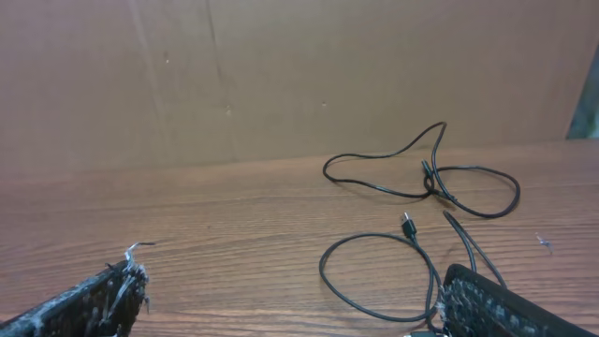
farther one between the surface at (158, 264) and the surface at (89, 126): The surface at (89, 126)
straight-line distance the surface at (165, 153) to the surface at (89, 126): 166 mm
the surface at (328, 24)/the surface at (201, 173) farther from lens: The surface at (201, 173)
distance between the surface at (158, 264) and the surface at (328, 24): 462 mm
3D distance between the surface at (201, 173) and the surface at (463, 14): 554 mm
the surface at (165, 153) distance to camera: 656 mm
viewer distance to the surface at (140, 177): 627 mm
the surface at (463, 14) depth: 509 mm
